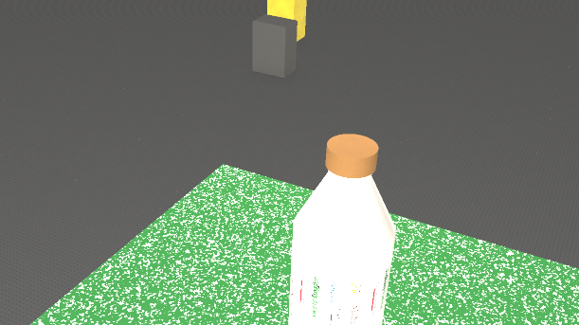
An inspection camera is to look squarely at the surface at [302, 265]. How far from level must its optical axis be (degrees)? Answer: 1
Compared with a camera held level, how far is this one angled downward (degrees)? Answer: 30
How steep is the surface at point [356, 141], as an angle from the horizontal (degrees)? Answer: 0
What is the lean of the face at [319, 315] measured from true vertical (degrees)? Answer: 0
